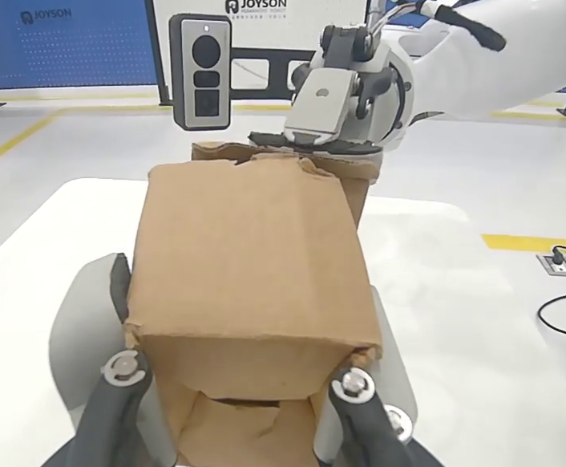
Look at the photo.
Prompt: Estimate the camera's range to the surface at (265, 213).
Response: about 0.12 metres

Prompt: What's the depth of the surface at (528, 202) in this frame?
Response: about 1.88 metres

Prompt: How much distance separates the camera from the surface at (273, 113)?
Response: about 2.75 metres

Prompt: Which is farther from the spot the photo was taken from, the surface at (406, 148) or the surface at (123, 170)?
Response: the surface at (406, 148)

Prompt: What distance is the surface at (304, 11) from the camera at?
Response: about 2.64 metres

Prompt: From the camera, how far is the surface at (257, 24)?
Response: about 2.69 metres

